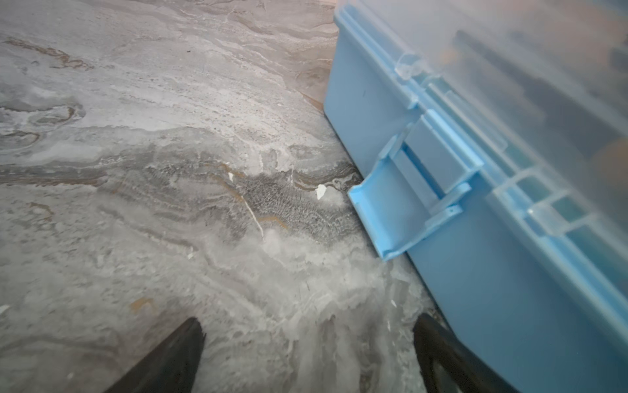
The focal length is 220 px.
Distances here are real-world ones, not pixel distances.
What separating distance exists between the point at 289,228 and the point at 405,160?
0.246 ft

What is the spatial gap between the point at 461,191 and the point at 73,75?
0.277m

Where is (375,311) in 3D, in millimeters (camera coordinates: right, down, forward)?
(37, 55, 120)

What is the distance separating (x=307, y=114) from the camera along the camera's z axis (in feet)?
0.661

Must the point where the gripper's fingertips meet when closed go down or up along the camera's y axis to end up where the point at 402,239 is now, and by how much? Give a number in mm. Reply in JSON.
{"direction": "up", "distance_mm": 31}

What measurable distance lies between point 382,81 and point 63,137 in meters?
0.202

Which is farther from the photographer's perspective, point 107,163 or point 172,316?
point 107,163

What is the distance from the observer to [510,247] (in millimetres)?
86

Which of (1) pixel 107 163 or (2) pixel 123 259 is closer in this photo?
(2) pixel 123 259

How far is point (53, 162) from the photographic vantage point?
13.1cm

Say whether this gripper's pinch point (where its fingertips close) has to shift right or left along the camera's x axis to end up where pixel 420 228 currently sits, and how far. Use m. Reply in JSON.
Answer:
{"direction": "right", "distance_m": 0.059}

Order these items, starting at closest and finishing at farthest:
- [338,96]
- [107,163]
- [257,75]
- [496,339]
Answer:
[496,339] < [107,163] < [338,96] < [257,75]

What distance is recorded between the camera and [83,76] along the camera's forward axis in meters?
0.174

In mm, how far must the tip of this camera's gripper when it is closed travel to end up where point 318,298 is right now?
25

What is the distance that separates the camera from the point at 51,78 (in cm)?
16.7

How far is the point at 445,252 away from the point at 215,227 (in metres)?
0.127

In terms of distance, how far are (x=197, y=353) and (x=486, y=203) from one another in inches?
5.16

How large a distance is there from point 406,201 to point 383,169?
0.022 metres

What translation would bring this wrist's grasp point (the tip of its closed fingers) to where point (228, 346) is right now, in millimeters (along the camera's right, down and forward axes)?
(-35, 10, 5)

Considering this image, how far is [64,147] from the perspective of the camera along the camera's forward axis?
0.138 metres

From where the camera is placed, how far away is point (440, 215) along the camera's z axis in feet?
0.335

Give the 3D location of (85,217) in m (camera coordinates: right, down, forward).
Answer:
(-0.119, 0.007, 0.118)

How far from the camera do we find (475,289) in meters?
0.103

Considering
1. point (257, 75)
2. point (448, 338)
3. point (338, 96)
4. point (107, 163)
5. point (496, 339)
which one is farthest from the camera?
point (257, 75)

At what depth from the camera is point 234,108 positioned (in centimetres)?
18.8

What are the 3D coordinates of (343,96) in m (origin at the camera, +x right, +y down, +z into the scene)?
(0.028, -0.076, 0.169)

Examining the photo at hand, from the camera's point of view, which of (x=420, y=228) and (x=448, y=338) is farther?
(x=420, y=228)
